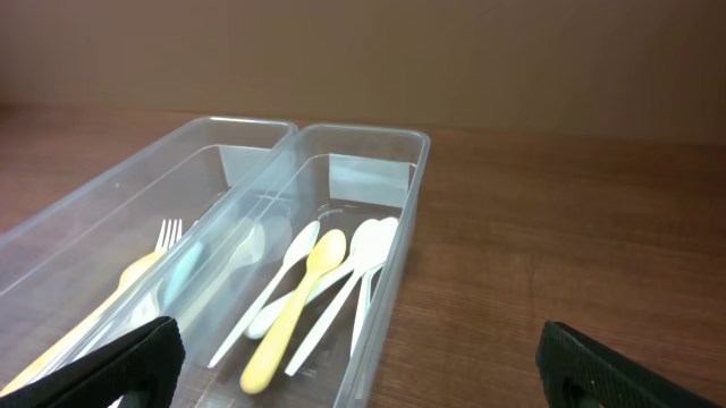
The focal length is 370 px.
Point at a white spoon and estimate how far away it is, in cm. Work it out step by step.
Position in the image: (371, 251)
Edge pixels: (300, 366), (387, 228)
Apparent span = sqrt((387 - 300)**2 + (366 - 228)**2) = 163 px
Physical span ~ 14.3 cm
Distance from the camera = focal length * physical span / apparent span = 370 * 14.3 / 163 = 32.5 cm
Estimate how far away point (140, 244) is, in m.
0.365
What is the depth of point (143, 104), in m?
0.728
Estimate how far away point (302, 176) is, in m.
0.388
